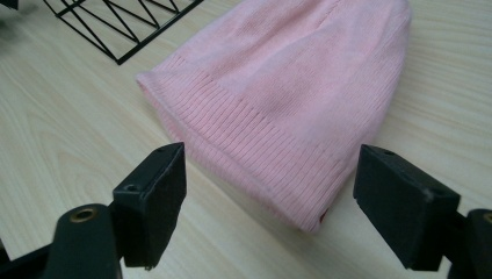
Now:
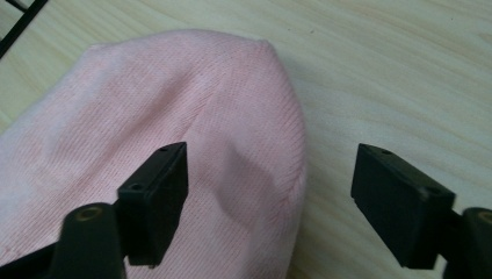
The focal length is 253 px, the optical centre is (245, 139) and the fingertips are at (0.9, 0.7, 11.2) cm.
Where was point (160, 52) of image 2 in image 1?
out of view
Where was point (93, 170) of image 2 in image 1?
[261, 42]
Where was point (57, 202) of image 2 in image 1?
[238, 55]
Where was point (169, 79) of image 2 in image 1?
out of view
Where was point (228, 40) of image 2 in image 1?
out of view
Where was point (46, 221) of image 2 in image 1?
[229, 65]
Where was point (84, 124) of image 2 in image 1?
[263, 13]
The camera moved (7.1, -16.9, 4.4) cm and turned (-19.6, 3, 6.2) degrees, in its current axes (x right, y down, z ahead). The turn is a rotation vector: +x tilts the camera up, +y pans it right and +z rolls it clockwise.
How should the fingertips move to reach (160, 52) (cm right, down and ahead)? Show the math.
Match in image 1: out of view, so can't triangulate
Estimated depth ≈ 11.9 cm
Right of the camera = (x − centre x) × depth / focal length = (160 − 245) × 11.9 / 253 = -4.0 cm
Down from the camera = (y − centre y) × depth / focal length = (52 − 139) × 11.9 / 253 = -4.1 cm
From the fingertips = (right, down, depth) − fingertips = (-4.0, -4.1, 11.9) − (0.9, 0.7, 11.2) = (-4.9, -4.8, 0.7) cm
Between the fingers? no
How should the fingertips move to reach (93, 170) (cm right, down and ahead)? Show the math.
Match in image 1: (261, 42)
Lens distortion: small
With the camera's turn undone = (261, 42) rotated by (19.6, -3, -6.2) degrees = (231, -78)
Parallax in y = -78 − 170 = -248 px
Pixels from centre = -78 − 139 = -217 px
Depth = (focal length × move down − pixels from centre × move ahead) / parallax = (253 × (-16.9) − (-217) × 4.4) / (-248) = (-4275.7 − (-954.8)) / (-248) = -3320.9 / (-248) = 13.4 cm
Right of the camera = (x − centre x) × depth / focal length = (93 − 245) × 13.4 / 253 = -8.1 cm
Down from the camera = (y − centre y) × depth / focal length = (170 − 139) × 13.4 / 253 = 1.6 cm
From the fingertips = (right, down, depth) − fingertips = (-8.1, 1.6, 13.4) − (0.9, 0.7, 11.2) = (-9.0, 0.9, 2.2) cm
Between the fingers? no
